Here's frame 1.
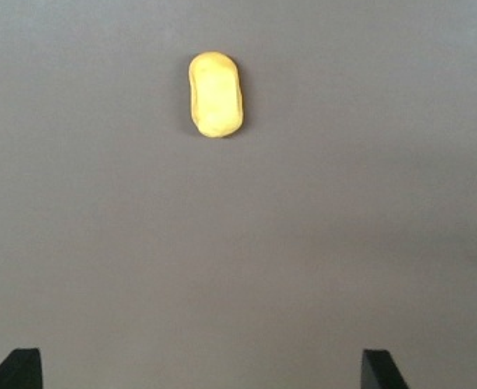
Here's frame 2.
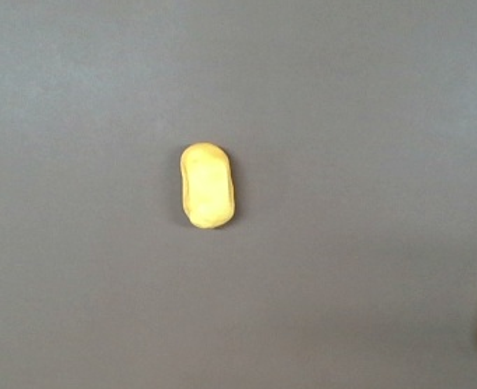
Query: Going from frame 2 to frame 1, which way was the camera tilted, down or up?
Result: Down.
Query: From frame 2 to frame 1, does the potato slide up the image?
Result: Yes.
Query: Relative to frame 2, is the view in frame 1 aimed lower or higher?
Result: Lower.
